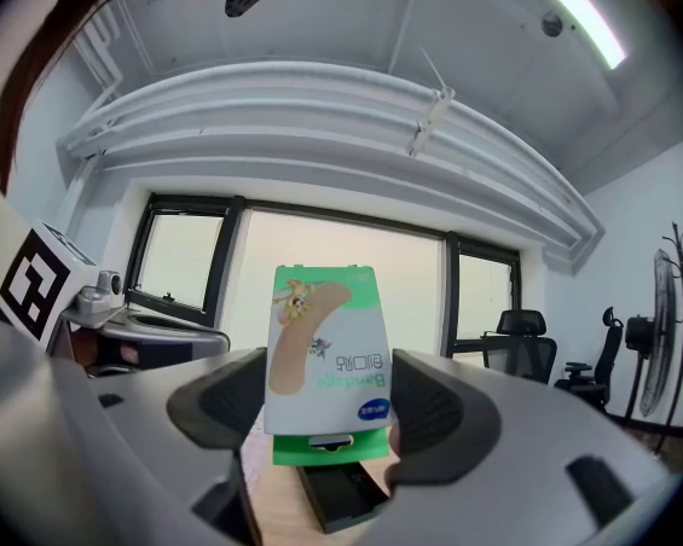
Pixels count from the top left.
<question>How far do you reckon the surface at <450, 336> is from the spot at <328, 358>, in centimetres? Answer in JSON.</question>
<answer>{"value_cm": 150.7}</answer>
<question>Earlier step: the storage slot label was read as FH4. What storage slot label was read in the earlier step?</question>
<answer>It was FH4</answer>
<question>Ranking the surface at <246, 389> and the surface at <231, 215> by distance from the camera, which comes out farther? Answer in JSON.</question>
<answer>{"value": "surface at <231, 215>"}</answer>
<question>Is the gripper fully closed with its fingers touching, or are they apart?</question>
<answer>The gripper's fingers are apart, with a box between them.</answer>
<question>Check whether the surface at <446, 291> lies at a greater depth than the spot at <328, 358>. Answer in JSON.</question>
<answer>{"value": true}</answer>
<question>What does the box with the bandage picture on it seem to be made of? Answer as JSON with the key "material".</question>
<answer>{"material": "cardboard"}</answer>
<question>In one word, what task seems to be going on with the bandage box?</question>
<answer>Grasping</answer>
